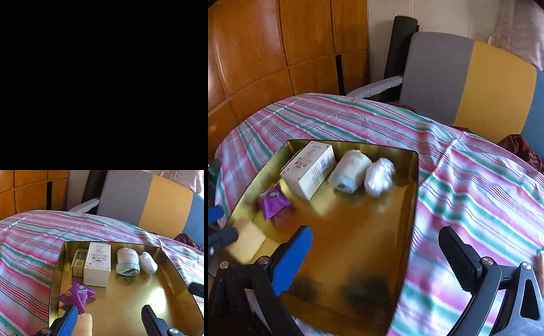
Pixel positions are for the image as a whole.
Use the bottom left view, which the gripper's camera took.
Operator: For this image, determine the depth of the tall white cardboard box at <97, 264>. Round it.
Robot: 9 inches
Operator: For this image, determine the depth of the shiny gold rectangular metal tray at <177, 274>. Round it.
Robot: 10 inches
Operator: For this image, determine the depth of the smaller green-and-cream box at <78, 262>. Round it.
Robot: 11 inches
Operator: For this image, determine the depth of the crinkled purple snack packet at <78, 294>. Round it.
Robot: 8 inches
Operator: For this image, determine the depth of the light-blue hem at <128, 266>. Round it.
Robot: 11 inches
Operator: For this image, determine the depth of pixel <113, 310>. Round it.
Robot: 9 inches
